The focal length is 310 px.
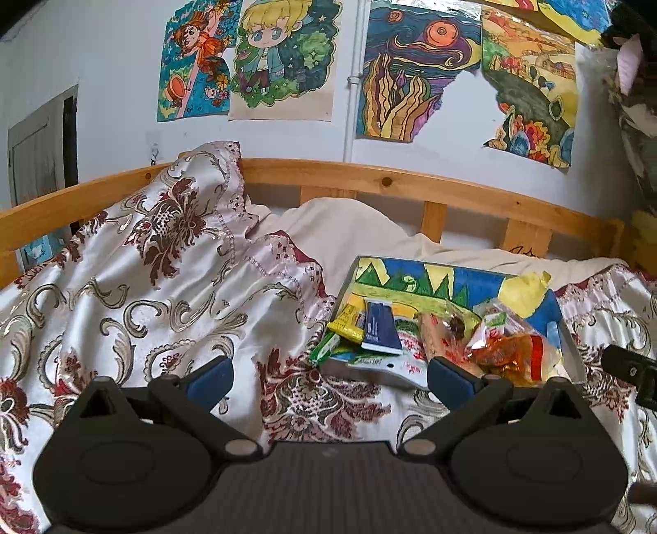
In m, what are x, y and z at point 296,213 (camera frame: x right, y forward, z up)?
(-0.065, 0.571, 0.137)

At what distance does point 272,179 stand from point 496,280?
0.501 metres

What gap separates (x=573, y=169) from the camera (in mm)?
521

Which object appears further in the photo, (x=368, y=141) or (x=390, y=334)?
(x=368, y=141)

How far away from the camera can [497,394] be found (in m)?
0.079

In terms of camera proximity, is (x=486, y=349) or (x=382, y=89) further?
(x=382, y=89)

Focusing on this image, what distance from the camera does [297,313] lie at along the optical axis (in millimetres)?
433

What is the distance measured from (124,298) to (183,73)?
2.223 feet

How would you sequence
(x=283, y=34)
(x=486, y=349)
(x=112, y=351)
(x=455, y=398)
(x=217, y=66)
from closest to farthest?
(x=455, y=398) → (x=112, y=351) → (x=486, y=349) → (x=283, y=34) → (x=217, y=66)

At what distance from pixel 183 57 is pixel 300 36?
1.106 ft

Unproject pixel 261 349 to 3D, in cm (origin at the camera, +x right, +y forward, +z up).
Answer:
(-7.7, 32.9, -7.2)

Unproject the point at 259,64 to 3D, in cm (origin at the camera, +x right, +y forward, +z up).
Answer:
(-16.9, 56.9, 52.4)

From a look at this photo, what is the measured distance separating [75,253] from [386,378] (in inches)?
16.46

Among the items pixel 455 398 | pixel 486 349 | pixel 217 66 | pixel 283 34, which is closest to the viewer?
pixel 455 398

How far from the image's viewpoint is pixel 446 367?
0.119 metres

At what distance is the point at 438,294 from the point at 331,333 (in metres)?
0.225

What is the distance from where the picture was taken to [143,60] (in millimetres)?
592

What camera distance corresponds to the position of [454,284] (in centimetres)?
50.1

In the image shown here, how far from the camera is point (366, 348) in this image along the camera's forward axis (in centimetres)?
32.8

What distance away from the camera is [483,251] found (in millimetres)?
559

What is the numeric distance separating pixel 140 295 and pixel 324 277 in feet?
0.996

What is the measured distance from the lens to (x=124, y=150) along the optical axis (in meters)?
0.730

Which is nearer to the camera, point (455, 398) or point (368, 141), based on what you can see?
point (455, 398)
